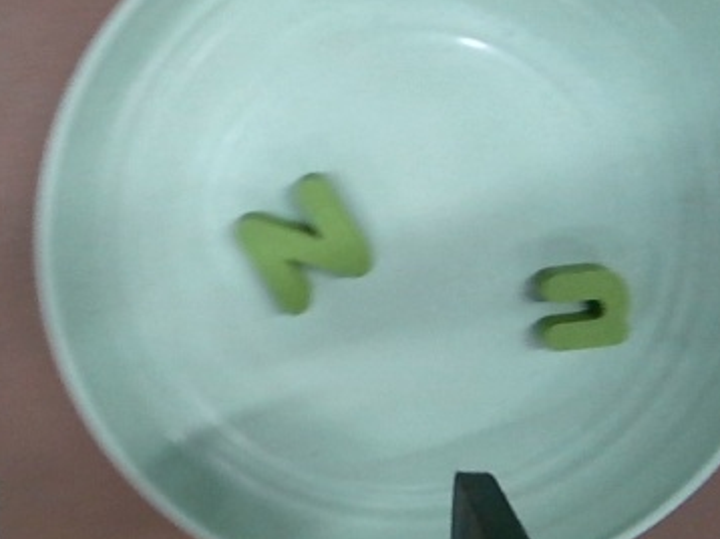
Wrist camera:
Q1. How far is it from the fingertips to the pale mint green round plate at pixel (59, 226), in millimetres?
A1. 86

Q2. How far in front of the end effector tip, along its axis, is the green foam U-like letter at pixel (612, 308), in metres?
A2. 0.055

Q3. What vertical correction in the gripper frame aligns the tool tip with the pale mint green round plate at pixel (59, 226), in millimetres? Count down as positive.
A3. -55

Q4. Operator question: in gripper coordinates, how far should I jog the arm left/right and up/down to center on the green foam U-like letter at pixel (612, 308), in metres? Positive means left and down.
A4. [-0.105, -0.031]

